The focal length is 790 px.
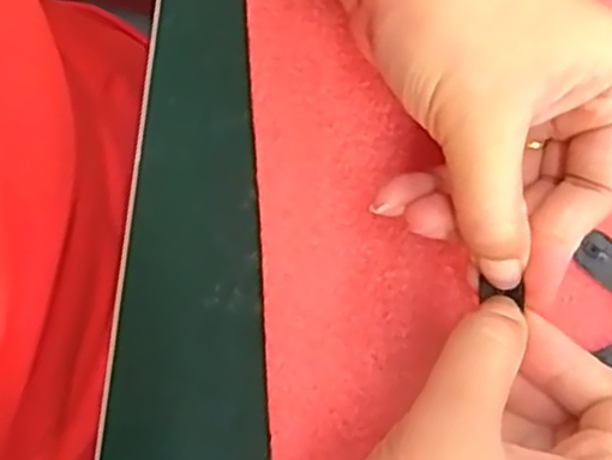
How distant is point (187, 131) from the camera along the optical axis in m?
0.28

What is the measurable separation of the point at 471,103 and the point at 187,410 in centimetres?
14.1

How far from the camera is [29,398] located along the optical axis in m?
0.32

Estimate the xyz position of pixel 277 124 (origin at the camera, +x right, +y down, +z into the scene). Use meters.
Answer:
(-0.009, -0.036, 0.271)

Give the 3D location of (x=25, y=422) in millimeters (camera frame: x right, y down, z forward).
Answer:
(-104, 71, 320)

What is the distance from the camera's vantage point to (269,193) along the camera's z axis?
0.27m

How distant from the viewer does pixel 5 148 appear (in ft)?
0.83

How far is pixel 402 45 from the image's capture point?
0.21 metres

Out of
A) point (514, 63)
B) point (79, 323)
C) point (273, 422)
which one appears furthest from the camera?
point (79, 323)

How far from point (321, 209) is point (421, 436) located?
0.325 ft

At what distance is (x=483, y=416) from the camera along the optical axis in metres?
0.19

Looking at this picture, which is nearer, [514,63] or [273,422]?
[514,63]

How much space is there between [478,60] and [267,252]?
0.329ft

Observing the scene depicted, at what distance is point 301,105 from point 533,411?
12.5 cm

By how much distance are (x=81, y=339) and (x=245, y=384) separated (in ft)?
0.36

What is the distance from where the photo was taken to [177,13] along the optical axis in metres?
0.29

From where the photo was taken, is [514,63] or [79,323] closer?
[514,63]

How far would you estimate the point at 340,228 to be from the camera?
0.873 feet

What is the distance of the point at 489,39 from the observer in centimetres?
20.0

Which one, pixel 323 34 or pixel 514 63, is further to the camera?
pixel 323 34

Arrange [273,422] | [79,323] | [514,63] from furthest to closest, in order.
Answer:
[79,323], [273,422], [514,63]

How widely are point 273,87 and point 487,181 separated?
0.317 feet

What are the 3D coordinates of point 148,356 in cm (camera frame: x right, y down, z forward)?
(-5.1, 4.1, 27.6)
